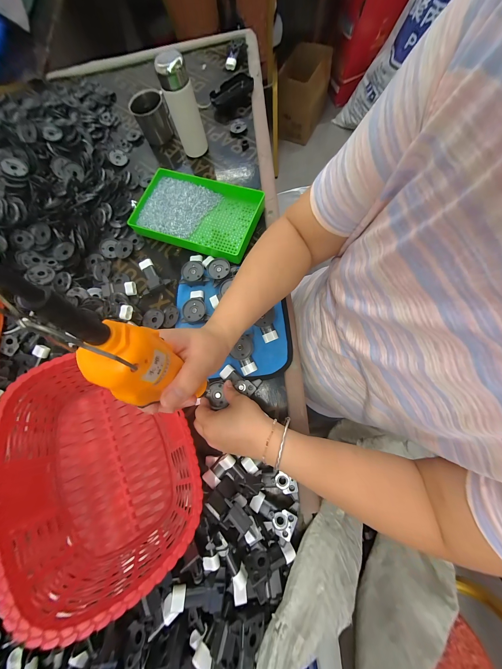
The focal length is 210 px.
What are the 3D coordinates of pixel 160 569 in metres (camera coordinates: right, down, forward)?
(-0.091, 0.236, 0.212)

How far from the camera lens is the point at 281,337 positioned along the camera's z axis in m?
0.36

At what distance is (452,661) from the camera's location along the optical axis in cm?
45.9

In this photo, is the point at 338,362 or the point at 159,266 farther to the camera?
the point at 159,266

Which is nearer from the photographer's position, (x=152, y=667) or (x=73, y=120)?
(x=152, y=667)

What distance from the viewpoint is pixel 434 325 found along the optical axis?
0.17 metres

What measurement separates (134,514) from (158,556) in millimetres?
69

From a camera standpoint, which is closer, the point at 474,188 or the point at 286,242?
the point at 474,188

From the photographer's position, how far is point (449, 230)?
0.16 metres

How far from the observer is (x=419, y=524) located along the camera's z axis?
209 mm

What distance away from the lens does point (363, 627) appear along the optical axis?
36.1 cm

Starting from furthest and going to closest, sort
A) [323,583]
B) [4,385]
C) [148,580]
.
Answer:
[4,385], [323,583], [148,580]

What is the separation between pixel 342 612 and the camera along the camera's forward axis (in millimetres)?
252

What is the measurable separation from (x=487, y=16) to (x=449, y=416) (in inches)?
10.53

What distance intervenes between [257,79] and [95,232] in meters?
0.56

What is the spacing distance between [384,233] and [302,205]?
0.11 m

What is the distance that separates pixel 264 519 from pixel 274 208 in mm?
541

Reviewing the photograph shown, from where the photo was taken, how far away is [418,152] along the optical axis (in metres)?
0.16

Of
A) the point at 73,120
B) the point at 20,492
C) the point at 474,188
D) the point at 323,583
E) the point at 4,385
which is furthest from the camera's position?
the point at 73,120

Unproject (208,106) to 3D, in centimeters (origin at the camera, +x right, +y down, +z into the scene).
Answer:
(-10.9, -58.4, 54.1)

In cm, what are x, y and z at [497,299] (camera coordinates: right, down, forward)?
(17.3, -2.5, 14.8)

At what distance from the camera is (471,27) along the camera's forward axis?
0.13m

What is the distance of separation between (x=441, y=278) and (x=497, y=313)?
0.04 m
